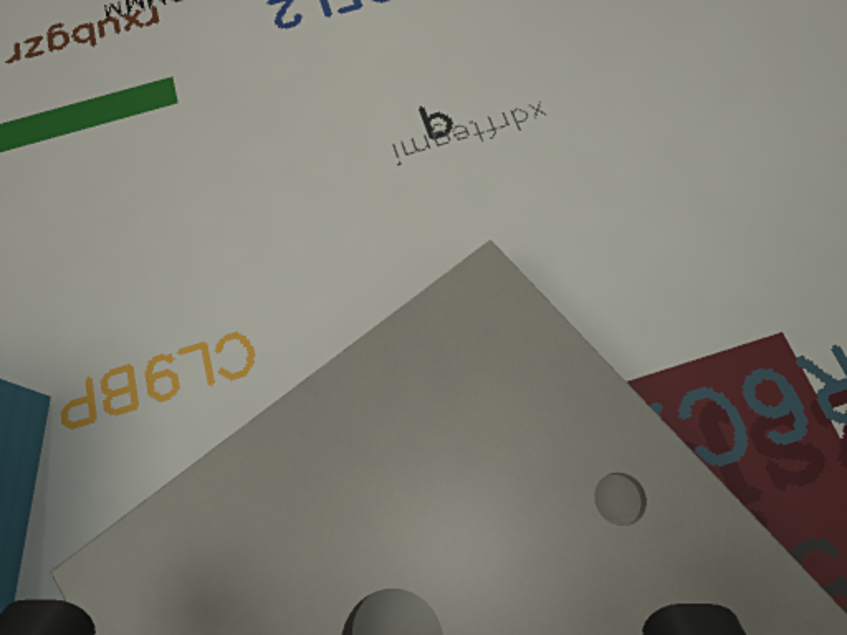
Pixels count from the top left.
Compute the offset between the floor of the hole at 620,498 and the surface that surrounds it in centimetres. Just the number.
0.4
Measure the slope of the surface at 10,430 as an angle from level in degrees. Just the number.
90
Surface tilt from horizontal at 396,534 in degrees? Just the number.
0
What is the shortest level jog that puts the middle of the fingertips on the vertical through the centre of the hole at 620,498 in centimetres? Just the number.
4.7
